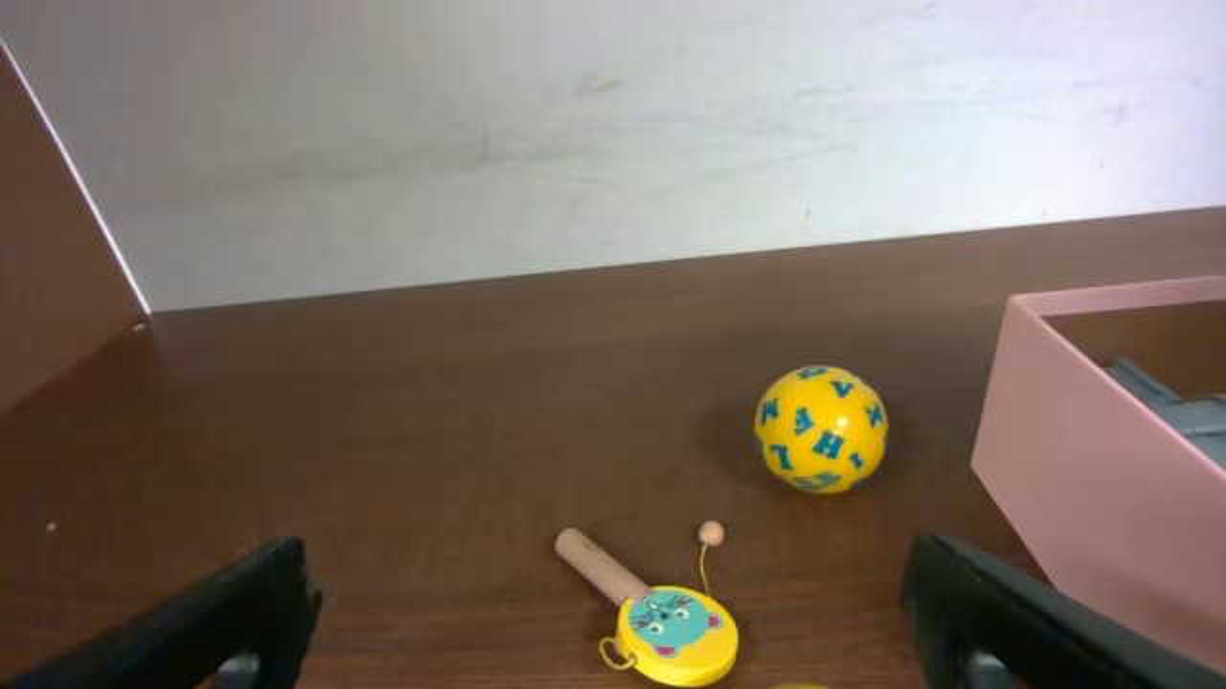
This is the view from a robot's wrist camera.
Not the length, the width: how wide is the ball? 67 millimetres.
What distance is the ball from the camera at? 314 millimetres.
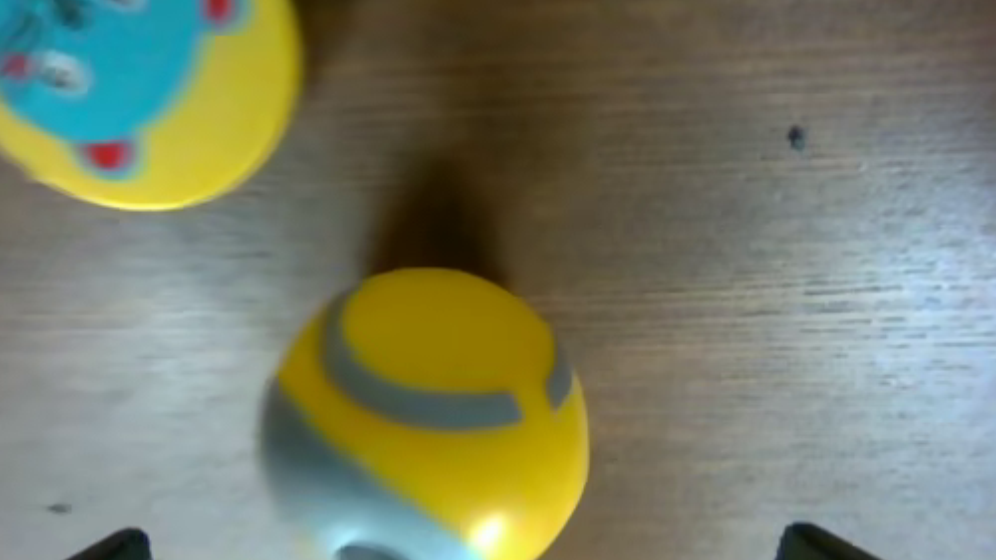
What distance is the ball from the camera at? 94 millimetres.
